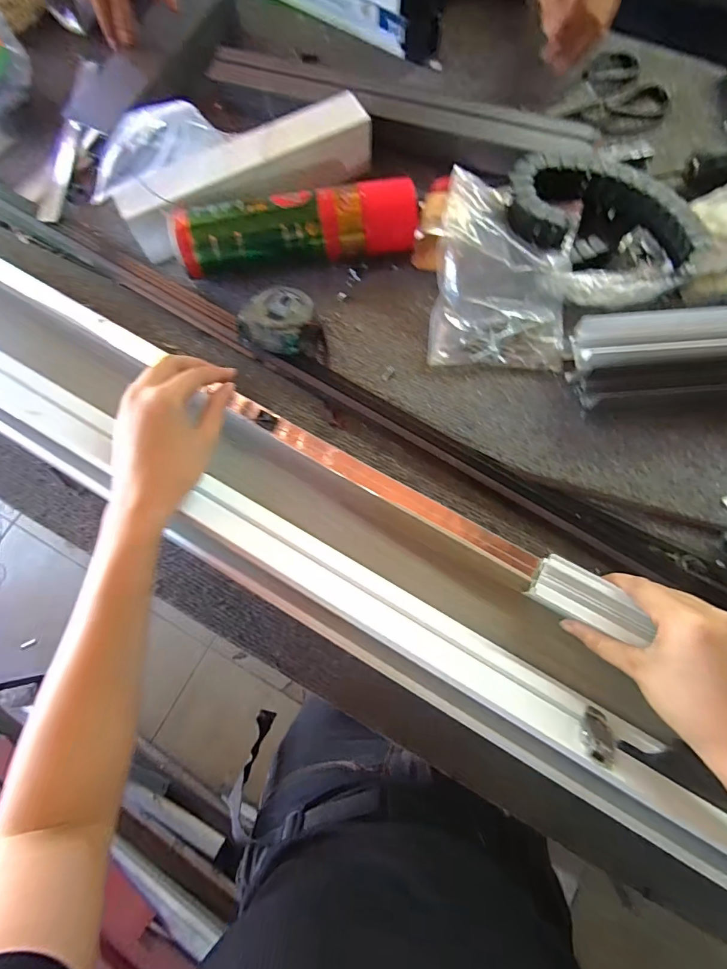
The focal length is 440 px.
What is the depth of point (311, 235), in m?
0.43
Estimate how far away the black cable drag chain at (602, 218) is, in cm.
45.0
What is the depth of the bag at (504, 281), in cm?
44.9
